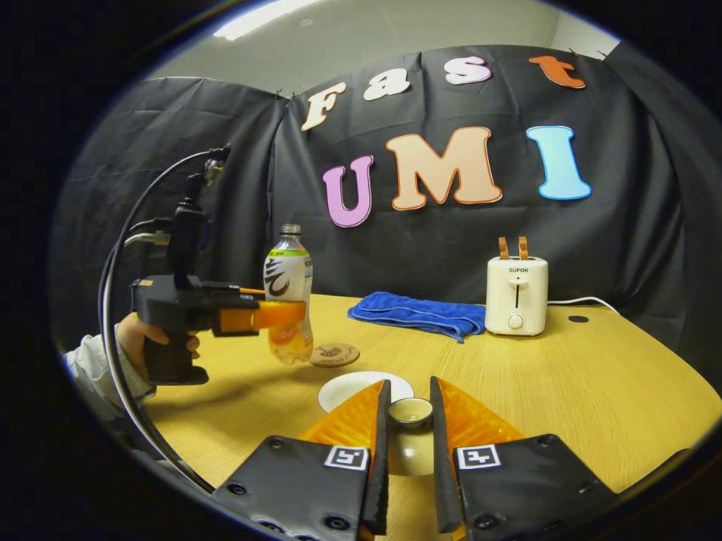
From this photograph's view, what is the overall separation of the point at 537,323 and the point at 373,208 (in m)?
0.77

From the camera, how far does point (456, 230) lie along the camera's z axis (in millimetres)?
757

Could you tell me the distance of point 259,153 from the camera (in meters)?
1.25

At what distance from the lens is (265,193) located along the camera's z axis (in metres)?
1.29

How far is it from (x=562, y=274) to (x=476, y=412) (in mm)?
671

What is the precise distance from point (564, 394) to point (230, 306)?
1.314 ft

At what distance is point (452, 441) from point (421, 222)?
0.83 metres

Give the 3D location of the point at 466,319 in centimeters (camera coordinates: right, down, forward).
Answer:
(22.5, 12.0, 47.8)

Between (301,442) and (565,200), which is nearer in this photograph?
(301,442)

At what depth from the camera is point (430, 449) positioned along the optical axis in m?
0.08

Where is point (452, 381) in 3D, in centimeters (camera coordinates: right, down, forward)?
(12.1, 17.7, 28.9)

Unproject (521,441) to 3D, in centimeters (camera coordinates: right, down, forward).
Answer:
(5.2, 7.0, 5.1)

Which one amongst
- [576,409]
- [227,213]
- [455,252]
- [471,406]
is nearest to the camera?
[471,406]

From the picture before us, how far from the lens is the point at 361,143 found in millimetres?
968

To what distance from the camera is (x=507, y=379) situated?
260mm

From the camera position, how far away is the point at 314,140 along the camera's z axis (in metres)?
1.17

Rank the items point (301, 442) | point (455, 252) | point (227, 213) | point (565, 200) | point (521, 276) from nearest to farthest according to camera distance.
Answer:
point (301, 442), point (521, 276), point (565, 200), point (455, 252), point (227, 213)

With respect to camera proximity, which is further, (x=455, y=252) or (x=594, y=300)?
(x=455, y=252)

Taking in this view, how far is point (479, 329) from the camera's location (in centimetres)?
44.7

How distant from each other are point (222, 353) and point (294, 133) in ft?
4.57

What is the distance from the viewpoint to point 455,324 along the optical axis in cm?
46.7

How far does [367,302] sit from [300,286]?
43.7 centimetres

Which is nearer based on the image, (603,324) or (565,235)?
(603,324)
